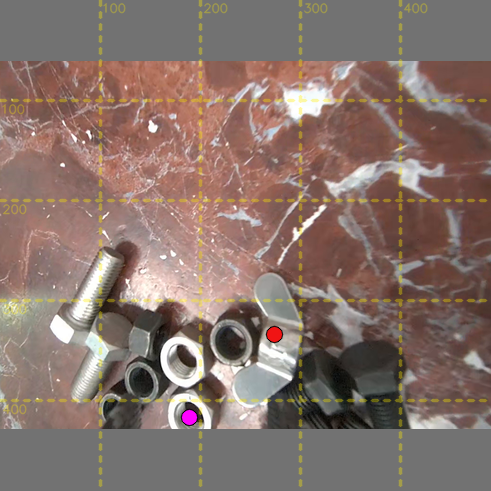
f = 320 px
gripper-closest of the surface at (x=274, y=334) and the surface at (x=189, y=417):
the surface at (x=274, y=334)
